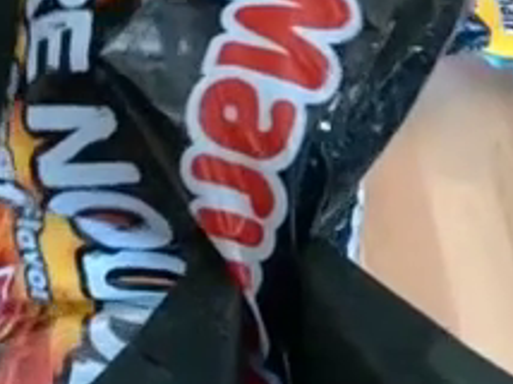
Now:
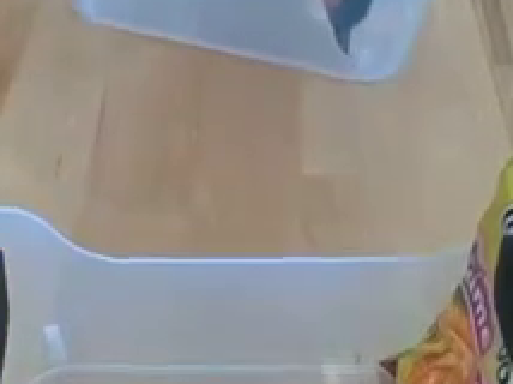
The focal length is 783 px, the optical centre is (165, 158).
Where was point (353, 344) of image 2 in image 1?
hidden
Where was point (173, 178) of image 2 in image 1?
out of view
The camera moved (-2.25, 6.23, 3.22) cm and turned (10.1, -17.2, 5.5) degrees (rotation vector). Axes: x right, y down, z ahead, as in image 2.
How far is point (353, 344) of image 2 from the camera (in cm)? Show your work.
Same point in image 1: hidden, so can't triangulate
Depth ≈ 27.8 cm
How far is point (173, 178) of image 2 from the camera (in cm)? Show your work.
Same point in image 1: out of view, so can't triangulate
Depth ≈ 34.2 cm
